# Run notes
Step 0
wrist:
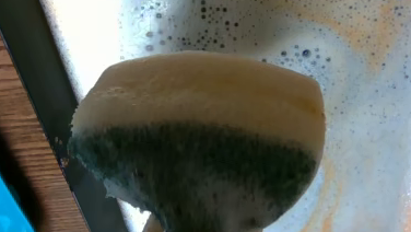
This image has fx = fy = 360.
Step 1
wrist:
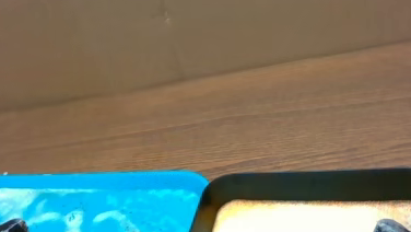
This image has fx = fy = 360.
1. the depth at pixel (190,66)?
25.0 in, roughly.
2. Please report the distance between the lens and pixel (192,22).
Its depth is about 23.2 in.
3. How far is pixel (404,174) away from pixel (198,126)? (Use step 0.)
Approximately 6.4 in.
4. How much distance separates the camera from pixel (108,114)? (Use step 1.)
23.8 in.
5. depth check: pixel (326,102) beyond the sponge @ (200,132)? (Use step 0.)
yes
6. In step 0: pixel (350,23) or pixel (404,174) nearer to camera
Pixel (350,23) is the nearer one.
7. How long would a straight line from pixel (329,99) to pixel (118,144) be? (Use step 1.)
Best guess: 11.7 in.
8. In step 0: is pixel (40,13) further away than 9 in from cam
no
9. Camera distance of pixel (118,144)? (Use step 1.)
About 20.1 in from the camera.
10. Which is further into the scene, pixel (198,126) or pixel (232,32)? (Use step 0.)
Pixel (232,32) is further.
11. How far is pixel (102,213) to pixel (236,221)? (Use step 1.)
Best guess: 6.1 in.
